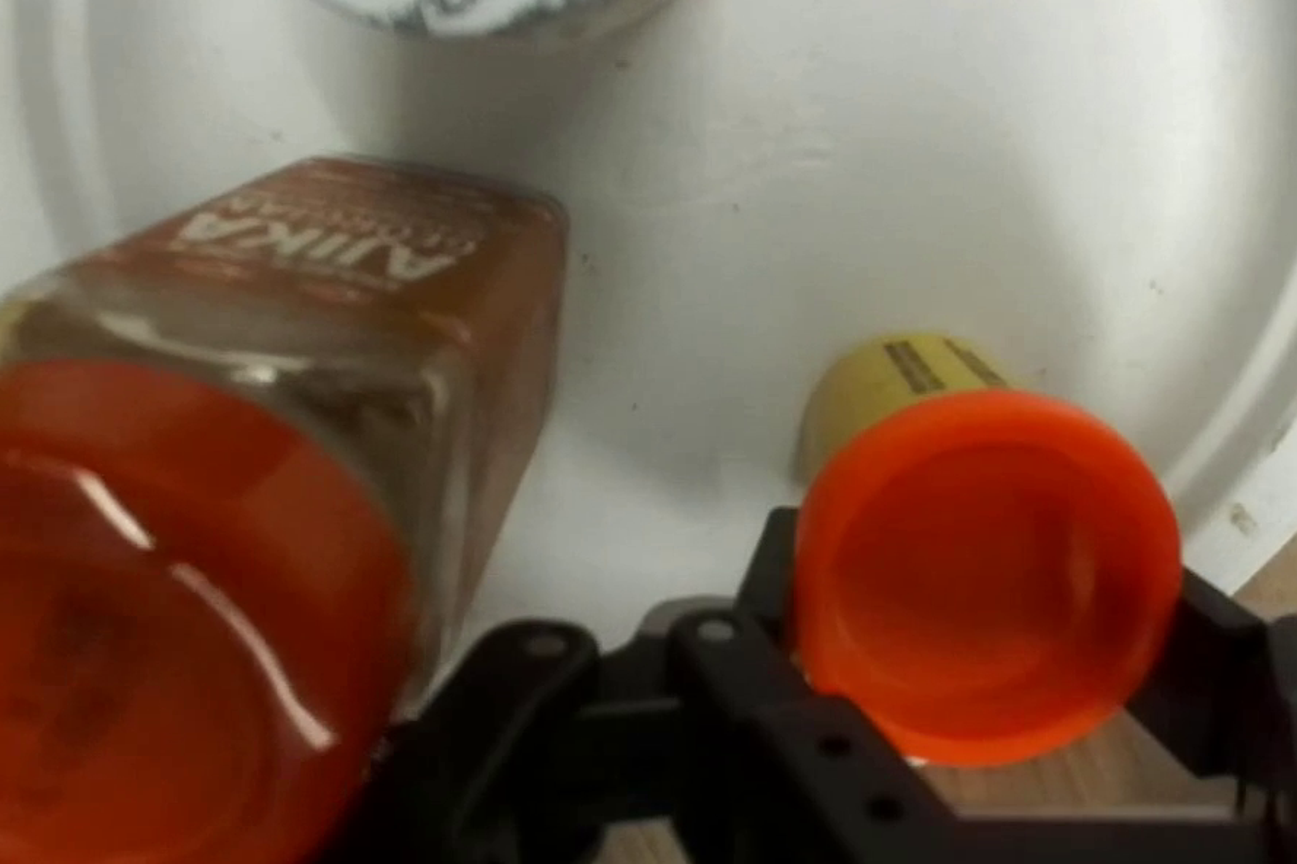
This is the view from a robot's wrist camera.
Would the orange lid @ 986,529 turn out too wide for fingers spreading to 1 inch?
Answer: Yes.
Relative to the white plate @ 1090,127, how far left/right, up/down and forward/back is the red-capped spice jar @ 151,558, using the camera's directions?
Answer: 4 inches to the left, 2 inches down, 4 inches back.
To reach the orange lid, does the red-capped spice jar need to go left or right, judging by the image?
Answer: Right.
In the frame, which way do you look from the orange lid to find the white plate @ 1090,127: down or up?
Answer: Up.
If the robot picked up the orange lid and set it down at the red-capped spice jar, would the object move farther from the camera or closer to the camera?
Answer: Closer.
